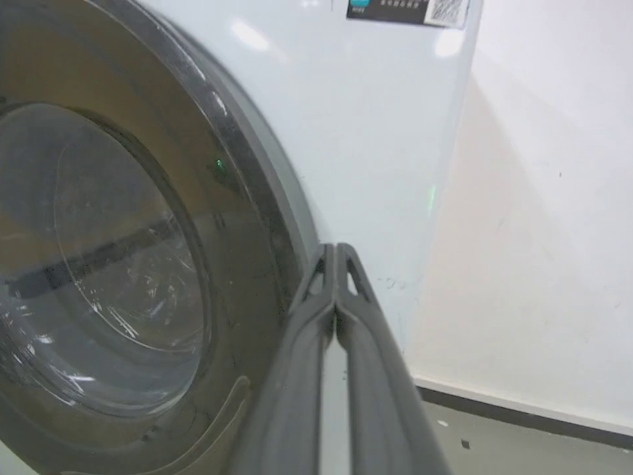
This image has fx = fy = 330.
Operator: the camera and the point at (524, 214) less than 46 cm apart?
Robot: Nope.
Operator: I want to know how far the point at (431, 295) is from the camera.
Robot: 73.7 cm.
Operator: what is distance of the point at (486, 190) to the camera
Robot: 65.7 cm.
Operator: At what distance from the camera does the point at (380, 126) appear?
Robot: 18.9 cm.
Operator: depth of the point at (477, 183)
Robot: 65.9 cm.
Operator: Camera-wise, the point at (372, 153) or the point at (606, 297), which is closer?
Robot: The point at (372, 153).
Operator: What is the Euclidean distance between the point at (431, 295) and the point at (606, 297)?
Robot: 36.0 cm.
